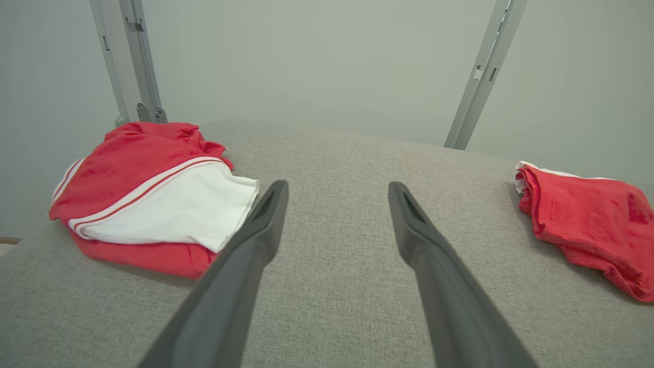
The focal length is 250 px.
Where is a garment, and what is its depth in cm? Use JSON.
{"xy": [153, 201], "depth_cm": 23.9}
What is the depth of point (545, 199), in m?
0.273
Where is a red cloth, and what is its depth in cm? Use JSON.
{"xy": [591, 213], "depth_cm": 24.7}
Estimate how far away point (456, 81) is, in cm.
69.9
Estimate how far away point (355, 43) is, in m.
0.683
